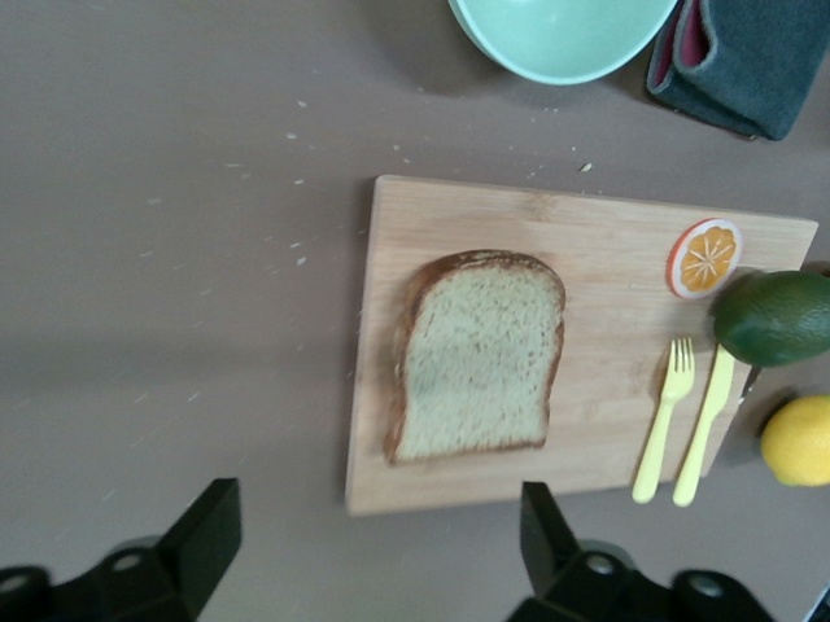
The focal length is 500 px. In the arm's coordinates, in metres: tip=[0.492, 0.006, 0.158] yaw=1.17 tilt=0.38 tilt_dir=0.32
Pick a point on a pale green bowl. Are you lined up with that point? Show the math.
Pale green bowl: at (551, 42)
Going straight down, the gripper lands at: (330, 311)
Error right in the image ≈ 0.116 m
Error up in the image ≈ 0.146 m
Image right, in the arm's axes = (cos(yaw), sin(yaw)) = (cos(1.17), sin(1.17)) = (0.390, 0.921)
Image up, in the arm's axes = (-sin(yaw), cos(yaw)) = (-0.921, 0.390)
Move = error right × image right + error up × image up = 0.116 × (0.390, 0.921) + 0.146 × (-0.921, 0.390) = (-0.089, 0.164) m
Goal = tip + move = (0.492, 0.006) + (-0.089, 0.164) = (0.403, 0.170) m
Length of the move = √((-0.089)² + 0.164²) = 0.187 m
Lined up (within 0.02 m)? 0.187 ≥ 0.02, so no
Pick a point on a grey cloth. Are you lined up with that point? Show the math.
Grey cloth: at (733, 64)
Going straight down, the gripper lands at: (330, 311)
Error right in the image ≈ 0.223 m
Error up in the image ≈ 0.137 m
Image right, in the arm's axes = (cos(yaw), sin(yaw)) = (cos(1.17), sin(1.17)) = (0.390, 0.921)
Image up, in the arm's axes = (-sin(yaw), cos(yaw)) = (-0.921, 0.390)
Move = error right × image right + error up × image up = 0.223 × (0.390, 0.921) + 0.137 × (-0.921, 0.390) = (-0.039, 0.259) m
Goal = tip + move = (0.492, 0.006) + (-0.039, 0.259) = (0.453, 0.265) m
Length of the move = √((-0.039)² + 0.259²) = 0.262 m
Lined up (within 0.02 m)? 0.262 ≥ 0.02, so no
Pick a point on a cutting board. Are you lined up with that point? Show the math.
Cutting board: at (606, 246)
Going straight down, the gripper lands at: (330, 311)
Error right in the image ≈ 0.178 m
Error up in the image ≈ 0.031 m
Image right, in the arm's axes = (cos(yaw), sin(yaw)) = (cos(1.17), sin(1.17)) = (0.390, 0.921)
Image up, in the arm's axes = (-sin(yaw), cos(yaw)) = (-0.921, 0.390)
Move = error right × image right + error up × image up = 0.178 × (0.390, 0.921) + 0.031 × (-0.921, 0.390) = (0.041, 0.176) m
Goal = tip + move = (0.492, 0.006) + (0.041, 0.176) = (0.533, 0.182) m
Length of the move = √(0.041² + 0.176²) = 0.181 m
Lined up (within 0.02 m)? 0.181 ≥ 0.02, so no
